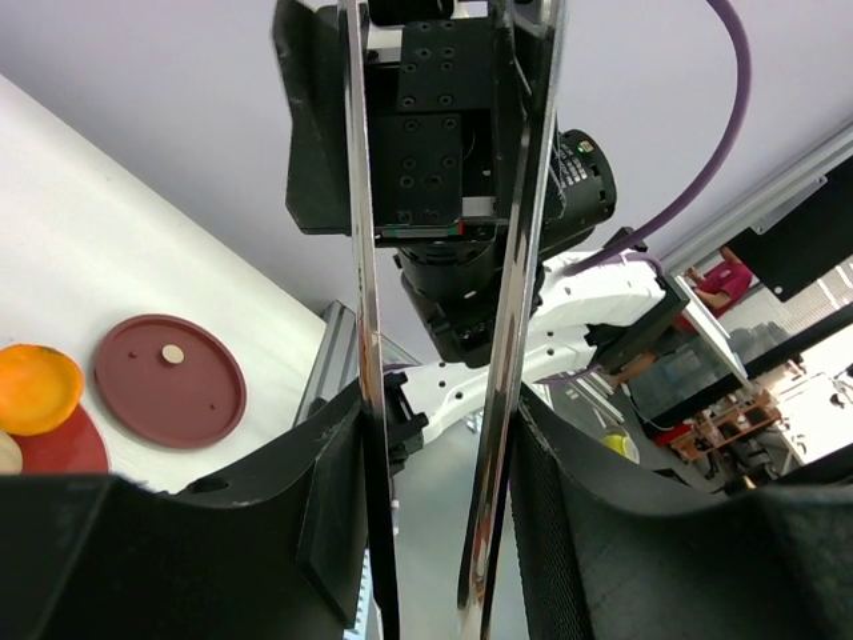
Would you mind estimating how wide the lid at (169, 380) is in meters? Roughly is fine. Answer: ~0.14 m
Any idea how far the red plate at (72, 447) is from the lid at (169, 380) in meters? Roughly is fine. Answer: ~0.12 m
